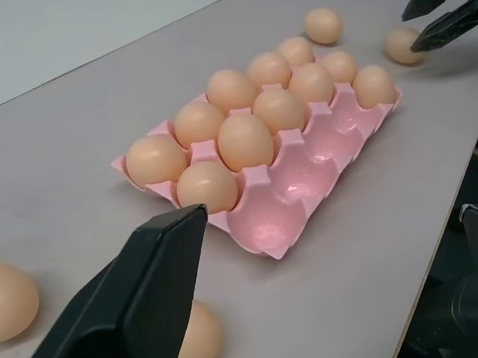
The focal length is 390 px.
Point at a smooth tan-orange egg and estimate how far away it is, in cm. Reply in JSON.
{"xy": [206, 182], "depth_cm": 23.5}
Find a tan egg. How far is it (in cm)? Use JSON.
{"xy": [8, 291], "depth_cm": 18.8}
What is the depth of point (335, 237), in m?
0.271
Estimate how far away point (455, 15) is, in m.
0.388
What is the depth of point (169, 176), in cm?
25.1
